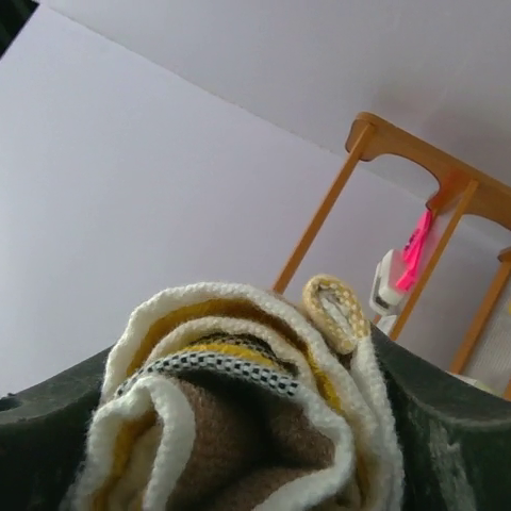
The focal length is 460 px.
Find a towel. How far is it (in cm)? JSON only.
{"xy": [244, 415], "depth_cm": 8.2}
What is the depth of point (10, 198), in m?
0.680
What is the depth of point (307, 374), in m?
0.081
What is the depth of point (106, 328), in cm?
66.6
